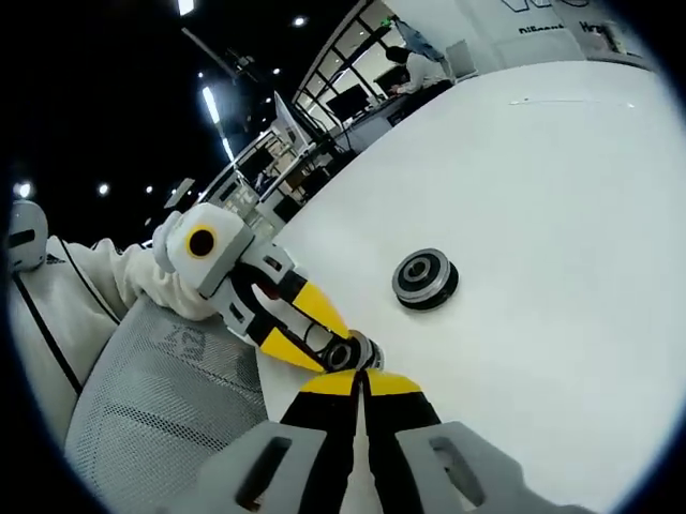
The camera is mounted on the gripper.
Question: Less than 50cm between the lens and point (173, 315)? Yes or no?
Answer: yes

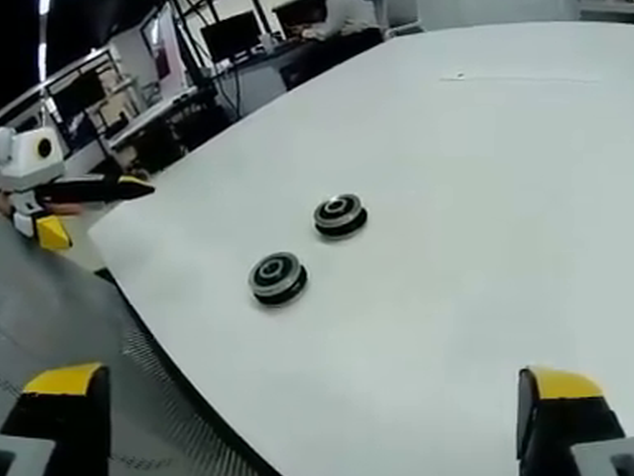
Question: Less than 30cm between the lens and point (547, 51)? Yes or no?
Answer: no

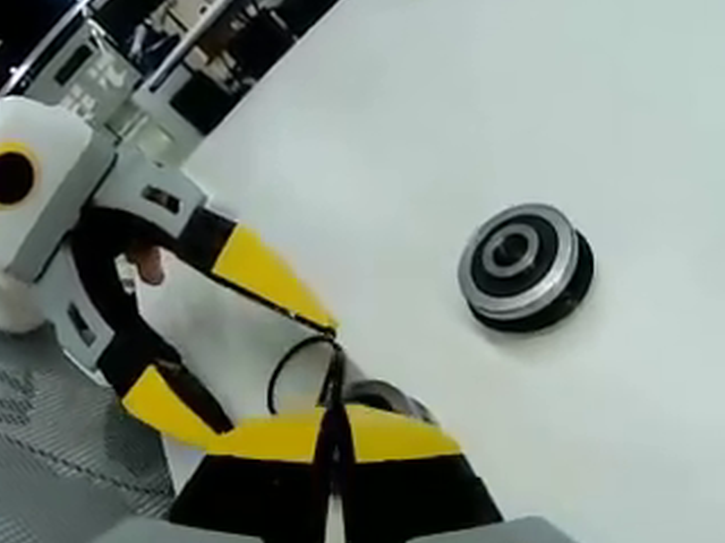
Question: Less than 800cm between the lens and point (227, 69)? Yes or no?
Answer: yes

